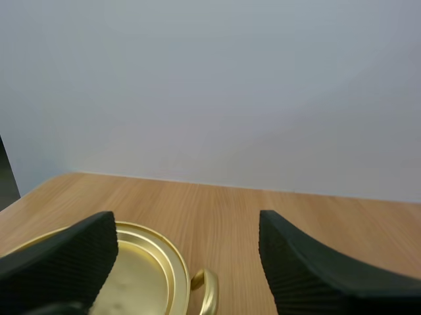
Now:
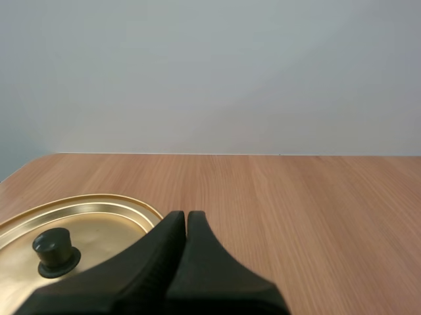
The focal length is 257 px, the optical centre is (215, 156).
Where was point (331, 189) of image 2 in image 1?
[345, 233]
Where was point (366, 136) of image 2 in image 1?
[383, 180]
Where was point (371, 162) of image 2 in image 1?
[387, 208]
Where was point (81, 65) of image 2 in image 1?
[111, 93]
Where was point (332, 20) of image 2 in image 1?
[353, 68]
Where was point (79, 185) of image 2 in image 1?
[96, 207]
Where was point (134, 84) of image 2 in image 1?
[158, 113]
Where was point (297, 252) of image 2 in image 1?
hidden
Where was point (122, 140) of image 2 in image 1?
[140, 165]
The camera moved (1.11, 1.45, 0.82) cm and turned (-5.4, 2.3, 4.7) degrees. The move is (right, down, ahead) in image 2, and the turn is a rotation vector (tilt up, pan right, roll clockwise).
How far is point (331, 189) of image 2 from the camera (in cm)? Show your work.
Match in image 1: (345, 233)
Lens distortion: small
Without the rotation = (345, 233) rotated by (5.4, -2.3, -4.7) degrees = (334, 196)
Disparity in y = 196 - 189 = 7 px, too small to triangulate
Estimated depth ≈ 40.5 cm
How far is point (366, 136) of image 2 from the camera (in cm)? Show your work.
Match in image 1: (383, 180)
Lens distortion: small
Without the rotation = (383, 180) rotated by (5.4, -2.3, -4.7) degrees = (369, 142)
Disparity in y = 142 - 136 = 6 px, too small to triangulate
Estimated depth ≈ 48.4 cm
